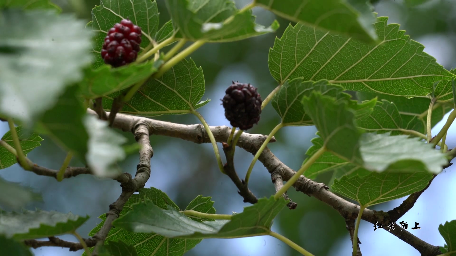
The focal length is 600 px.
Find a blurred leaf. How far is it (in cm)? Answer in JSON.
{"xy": [204, 229], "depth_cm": 21.5}
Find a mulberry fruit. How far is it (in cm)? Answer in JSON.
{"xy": [121, 43], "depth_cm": 20.2}
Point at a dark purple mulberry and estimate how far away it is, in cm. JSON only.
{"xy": [242, 105], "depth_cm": 22.1}
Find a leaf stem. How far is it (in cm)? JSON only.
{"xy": [211, 139], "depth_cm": 23.2}
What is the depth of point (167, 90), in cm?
25.3
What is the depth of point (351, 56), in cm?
25.3
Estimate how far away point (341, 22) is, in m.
0.18
